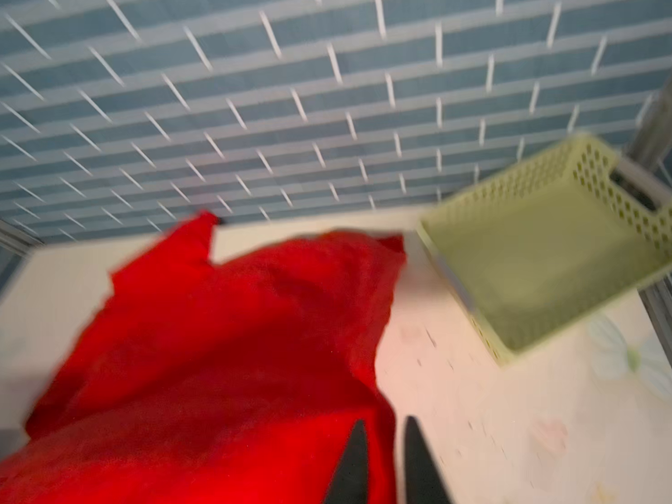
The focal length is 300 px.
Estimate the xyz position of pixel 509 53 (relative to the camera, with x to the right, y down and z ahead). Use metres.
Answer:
(0.206, -0.219, 0.336)

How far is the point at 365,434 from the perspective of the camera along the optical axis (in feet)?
0.275

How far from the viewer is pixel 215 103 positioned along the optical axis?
44.9cm

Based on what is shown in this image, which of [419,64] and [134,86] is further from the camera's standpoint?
[134,86]

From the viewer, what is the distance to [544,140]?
16.71 inches

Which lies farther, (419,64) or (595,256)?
(595,256)

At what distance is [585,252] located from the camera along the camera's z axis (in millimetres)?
419

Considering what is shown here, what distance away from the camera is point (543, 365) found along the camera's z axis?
365mm

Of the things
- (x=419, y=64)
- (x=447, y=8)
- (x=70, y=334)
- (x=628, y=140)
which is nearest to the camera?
(x=447, y=8)

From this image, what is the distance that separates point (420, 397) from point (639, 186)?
40.7cm

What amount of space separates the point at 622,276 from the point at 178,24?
0.650 m

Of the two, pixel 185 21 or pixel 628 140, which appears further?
pixel 628 140

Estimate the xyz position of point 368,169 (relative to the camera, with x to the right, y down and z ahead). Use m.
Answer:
(0.058, -0.129, 0.511)

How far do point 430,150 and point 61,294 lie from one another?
0.747 m

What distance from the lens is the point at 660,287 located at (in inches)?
15.45

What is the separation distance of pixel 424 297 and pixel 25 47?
58.7 cm

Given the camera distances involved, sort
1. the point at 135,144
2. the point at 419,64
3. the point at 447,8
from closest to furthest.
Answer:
1. the point at 447,8
2. the point at 419,64
3. the point at 135,144

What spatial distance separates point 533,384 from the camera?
0.358m

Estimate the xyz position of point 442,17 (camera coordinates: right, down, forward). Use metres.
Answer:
(0.117, -0.237, 0.319)

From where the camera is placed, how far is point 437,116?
1.368ft

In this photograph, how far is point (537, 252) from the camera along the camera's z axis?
44.0 centimetres

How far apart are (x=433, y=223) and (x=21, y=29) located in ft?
1.780

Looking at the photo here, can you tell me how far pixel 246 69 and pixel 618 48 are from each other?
1.469ft
